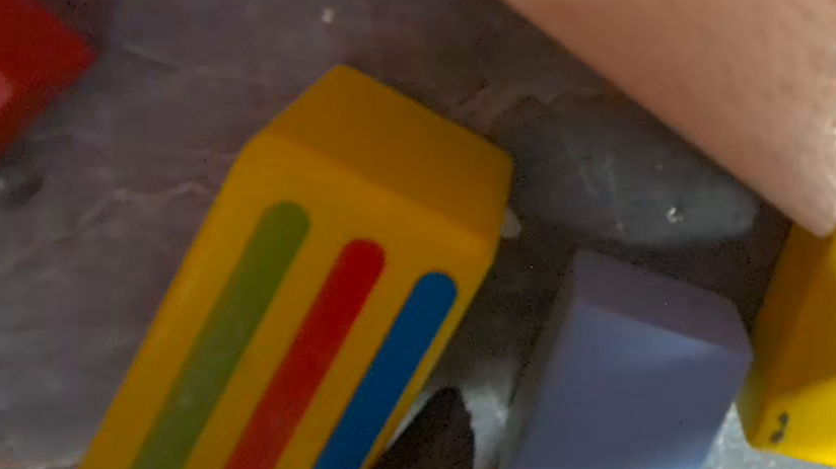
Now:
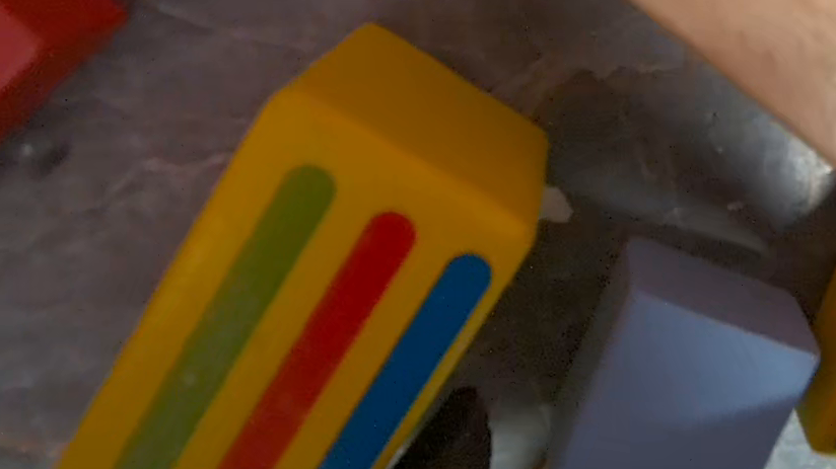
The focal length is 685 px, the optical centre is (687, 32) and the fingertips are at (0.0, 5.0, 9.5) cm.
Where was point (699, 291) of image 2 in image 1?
[639, 300]
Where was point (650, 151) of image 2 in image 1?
[594, 169]
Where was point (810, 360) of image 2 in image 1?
[745, 361]
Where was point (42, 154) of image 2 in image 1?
[15, 187]
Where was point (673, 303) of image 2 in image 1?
[615, 312]
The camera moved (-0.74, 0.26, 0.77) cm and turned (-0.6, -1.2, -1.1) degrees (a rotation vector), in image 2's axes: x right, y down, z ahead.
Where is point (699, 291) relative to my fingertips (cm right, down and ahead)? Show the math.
In image 1: (639, 300)
Lens distortion: small
Without the rotation = (639, 300) rotated by (0.6, 1.2, 1.1) degrees = (649, 291)
Shift in x = 649 − 699 = -50 px
Pixels from centre = 649 − 687 = -38 px
Depth = (focal length × move right − pixels from centre × move ahead) ÷ shift = (685 × (-0.74) − (-38) × 0.77) ÷ (-50) = (-506.9 − (-29.26)) ÷ (-50) = -477.64 ÷ (-50) = 9.6 cm
Right of the camera ≈ 0.2 cm
Down from the camera ≈ 3.4 cm
From the fingertips = (right, down, depth) − fingertips = (0.2, 3.4, 9.6) − (0.0, 5.0, 9.5) = (0.2, -1.6, 0.1) cm
Is that point where the fingertips would close? maybe
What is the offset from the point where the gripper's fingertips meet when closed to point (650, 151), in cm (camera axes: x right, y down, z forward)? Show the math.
In image 1: (594, 169)
Lens distortion: small
Without the rotation = (594, 169) rotated by (0.6, 1.2, 1.1) degrees = (606, 160)
Shift in x = 606 − 650 = -44 px
Pixels from centre = 606 − 687 = -81 px
Depth = (focal length × move right − pixels from centre × move ahead) ÷ shift = (685 × (-0.74) − (-81) × 0.77) ÷ (-44) = (-506.9 − (-62.37)) ÷ (-44) = -444.53 ÷ (-44) = 10.1 cm
Right of the camera ≈ -0.5 cm
Down from the camera ≈ 1.6 cm
From the fingertips = (right, down, depth) − fingertips = (-0.5, 1.6, 10.1) − (0.0, 5.0, 9.5) = (-0.5, -3.4, 0.6) cm
Is that point where the fingertips would close? no
